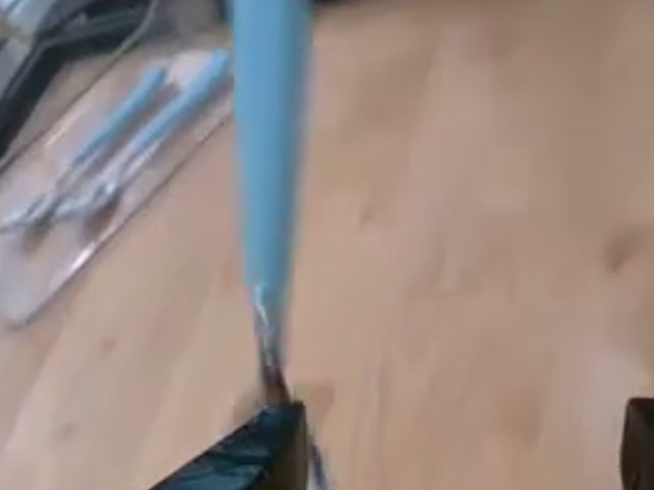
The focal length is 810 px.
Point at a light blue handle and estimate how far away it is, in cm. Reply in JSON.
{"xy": [269, 1], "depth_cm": 13.8}
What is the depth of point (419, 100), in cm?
44.7
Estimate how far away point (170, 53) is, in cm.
54.0
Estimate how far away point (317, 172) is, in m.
0.446
